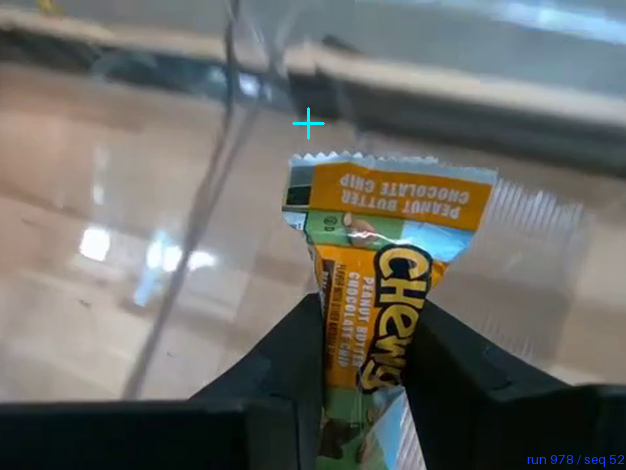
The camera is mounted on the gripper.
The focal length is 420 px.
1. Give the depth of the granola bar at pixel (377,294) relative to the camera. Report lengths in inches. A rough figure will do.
~3 inches.
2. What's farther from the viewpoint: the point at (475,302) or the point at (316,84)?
The point at (316,84).
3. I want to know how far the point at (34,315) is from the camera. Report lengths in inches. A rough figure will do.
~11 inches.
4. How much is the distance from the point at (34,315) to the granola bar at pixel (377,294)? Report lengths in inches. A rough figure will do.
~10 inches.
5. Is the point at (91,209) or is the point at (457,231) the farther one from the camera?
The point at (91,209).
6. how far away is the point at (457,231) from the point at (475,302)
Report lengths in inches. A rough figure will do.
~6 inches.
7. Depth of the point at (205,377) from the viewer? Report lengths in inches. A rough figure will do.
~9 inches.
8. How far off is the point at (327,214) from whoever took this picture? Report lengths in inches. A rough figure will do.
~3 inches.
